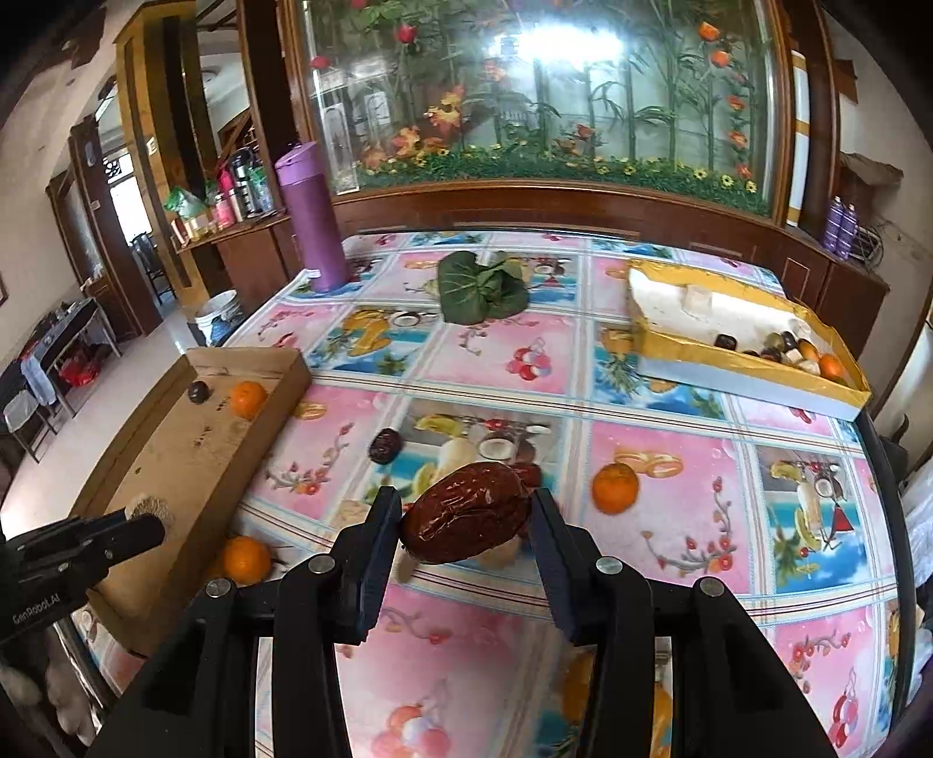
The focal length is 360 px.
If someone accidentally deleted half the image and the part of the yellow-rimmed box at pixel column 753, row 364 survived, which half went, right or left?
Left
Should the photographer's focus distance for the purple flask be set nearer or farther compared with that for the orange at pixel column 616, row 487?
Farther
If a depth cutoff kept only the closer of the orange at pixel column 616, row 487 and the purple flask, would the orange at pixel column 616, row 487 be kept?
Yes
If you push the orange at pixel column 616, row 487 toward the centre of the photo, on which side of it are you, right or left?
Right
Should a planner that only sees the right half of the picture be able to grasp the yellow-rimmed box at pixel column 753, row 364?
Yes
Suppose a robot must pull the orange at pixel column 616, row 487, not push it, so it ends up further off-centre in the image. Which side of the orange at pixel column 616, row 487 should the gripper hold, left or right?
Right
